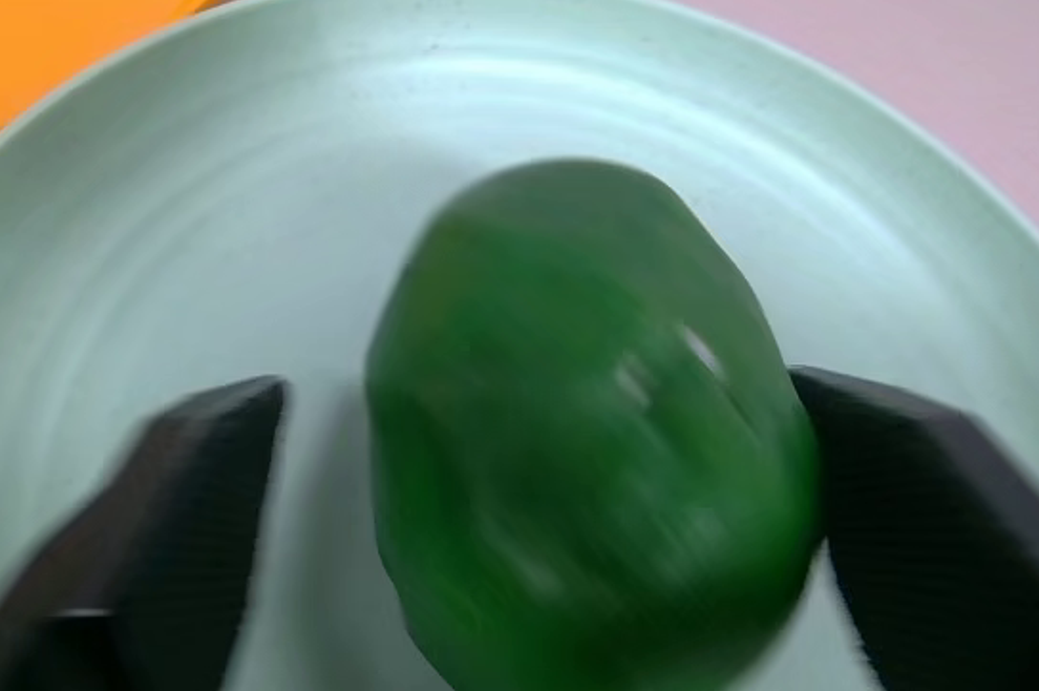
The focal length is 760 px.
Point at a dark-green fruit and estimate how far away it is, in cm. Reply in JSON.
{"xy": [594, 449], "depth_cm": 7.2}
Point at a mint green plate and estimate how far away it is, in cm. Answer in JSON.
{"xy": [109, 241], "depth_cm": 12.5}
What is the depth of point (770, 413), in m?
0.08
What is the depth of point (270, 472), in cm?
9.2
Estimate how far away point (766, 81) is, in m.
0.16
